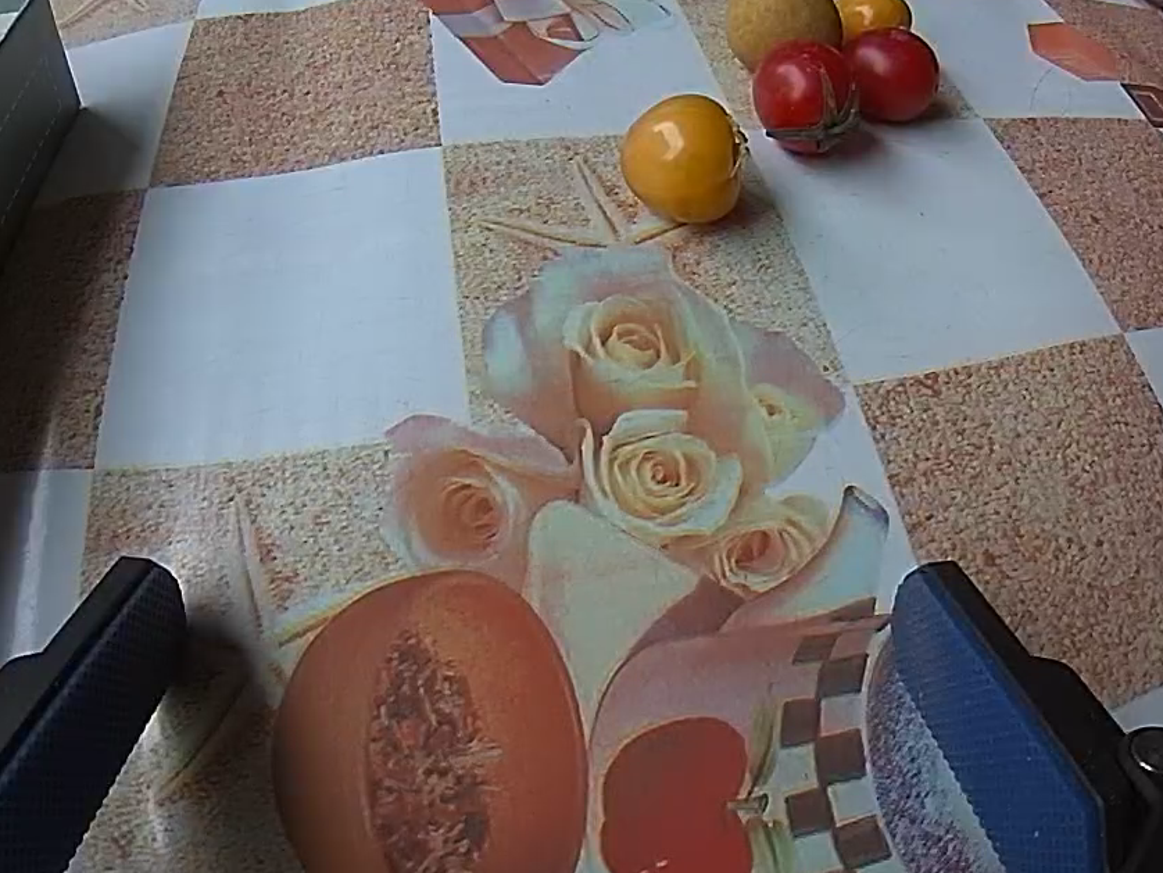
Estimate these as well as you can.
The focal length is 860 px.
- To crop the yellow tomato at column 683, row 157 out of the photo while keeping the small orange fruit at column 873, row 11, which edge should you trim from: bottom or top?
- Bottom
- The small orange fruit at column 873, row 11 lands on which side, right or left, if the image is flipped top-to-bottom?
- Right
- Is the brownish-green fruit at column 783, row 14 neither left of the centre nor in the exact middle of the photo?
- Yes
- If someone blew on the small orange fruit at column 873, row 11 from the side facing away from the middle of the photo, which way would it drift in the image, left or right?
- Left
